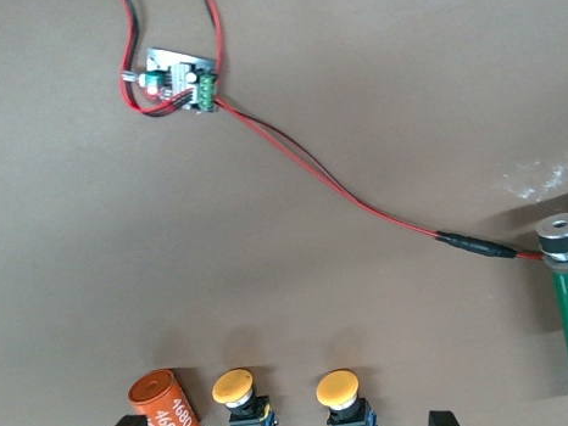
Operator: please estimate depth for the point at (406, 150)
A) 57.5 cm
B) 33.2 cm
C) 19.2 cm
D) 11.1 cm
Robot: B
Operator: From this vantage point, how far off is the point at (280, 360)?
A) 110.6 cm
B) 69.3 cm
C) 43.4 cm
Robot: C
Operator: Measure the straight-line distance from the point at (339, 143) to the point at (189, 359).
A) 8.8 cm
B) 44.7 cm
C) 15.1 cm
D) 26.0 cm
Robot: D
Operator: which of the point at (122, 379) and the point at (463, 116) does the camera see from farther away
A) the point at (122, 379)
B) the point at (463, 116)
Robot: A
